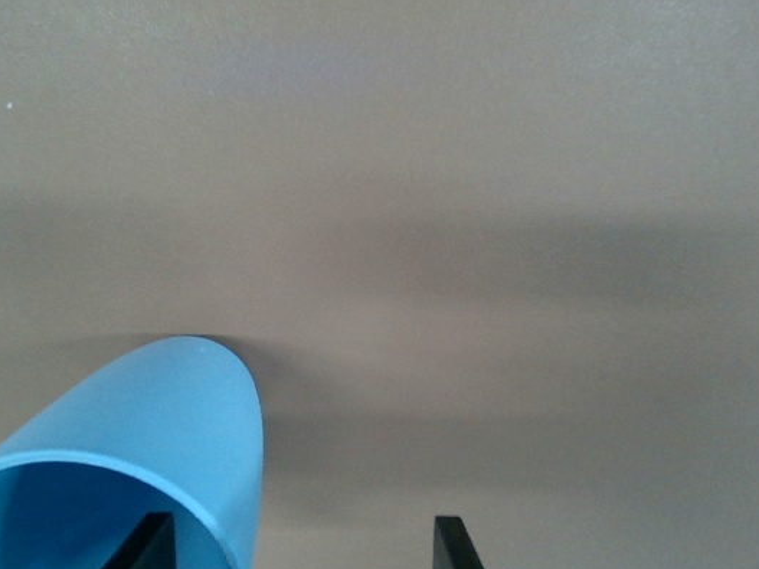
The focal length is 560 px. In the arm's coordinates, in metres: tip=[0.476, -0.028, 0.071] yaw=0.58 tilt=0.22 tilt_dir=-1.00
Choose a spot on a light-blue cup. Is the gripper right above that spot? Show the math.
Light-blue cup: at (157, 432)
Going straight down, the gripper lands at: (317, 416)
Offset right in the image ~ -0.036 m
Offset up in the image ~ 0.042 m, ignoring height (the point only appears below the landing spot because of the viewpoint)
Image right, in the arm's axes = (cos(yaw), sin(yaw)) = (cos(0.58), sin(0.58)) = (0.836, 0.548)
Image up, in the arm's axes = (-sin(yaw), cos(yaw)) = (-0.548, 0.836)
Move = offset right * image right + offset up * image up = -0.036 * (0.836, 0.548) + 0.042 * (-0.548, 0.836) = (-0.053, 0.015) m
New position = tip + move = (0.476, -0.028) + (-0.053, 0.015) = (0.423, -0.013) m
Distance to move = sqrt((-0.053)**2 + 0.015**2) = 0.055 m
Lined up (within 0.02 m)? 0.055 >= 0.02, so no
